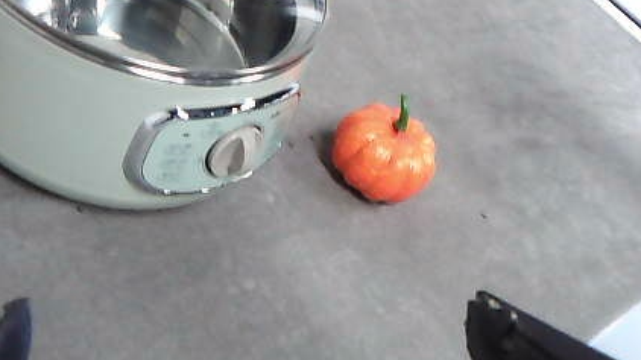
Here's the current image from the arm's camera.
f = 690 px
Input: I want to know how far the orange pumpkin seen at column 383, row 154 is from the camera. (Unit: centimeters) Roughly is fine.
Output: 53 centimeters
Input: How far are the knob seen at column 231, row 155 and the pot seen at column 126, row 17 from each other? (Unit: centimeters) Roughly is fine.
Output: 18 centimeters
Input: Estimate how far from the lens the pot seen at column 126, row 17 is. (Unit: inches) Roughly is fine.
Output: 21 inches
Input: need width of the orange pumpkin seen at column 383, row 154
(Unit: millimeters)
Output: 79 millimeters
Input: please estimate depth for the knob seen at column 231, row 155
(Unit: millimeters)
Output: 418 millimeters
